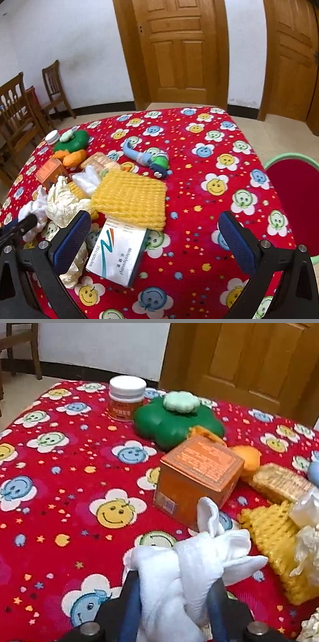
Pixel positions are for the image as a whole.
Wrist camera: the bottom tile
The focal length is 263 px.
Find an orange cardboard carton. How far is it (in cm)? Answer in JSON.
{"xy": [200, 482], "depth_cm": 15.8}
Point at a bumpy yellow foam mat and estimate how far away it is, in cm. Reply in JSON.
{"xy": [270, 537], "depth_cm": 17.5}
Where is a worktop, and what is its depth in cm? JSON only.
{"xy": [18, 503], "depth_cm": 17.0}
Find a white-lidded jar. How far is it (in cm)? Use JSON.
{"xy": [127, 399], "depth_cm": 25.7}
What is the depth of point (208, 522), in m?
0.139
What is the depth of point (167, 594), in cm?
10.9
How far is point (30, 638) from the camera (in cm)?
11.3
